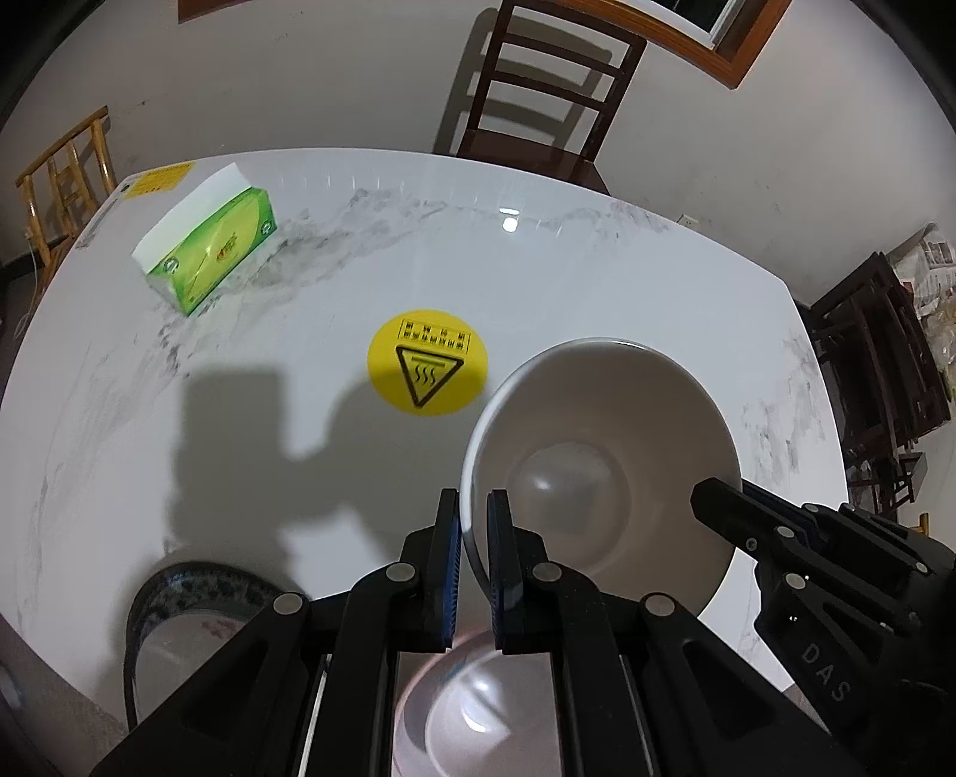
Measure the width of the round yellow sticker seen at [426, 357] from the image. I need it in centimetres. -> About 9.9 centimetres, judging by the image.
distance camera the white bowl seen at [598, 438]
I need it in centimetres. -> Approximately 16.7 centimetres.
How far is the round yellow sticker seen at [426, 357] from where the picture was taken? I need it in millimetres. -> I'd estimate 296 millimetres.
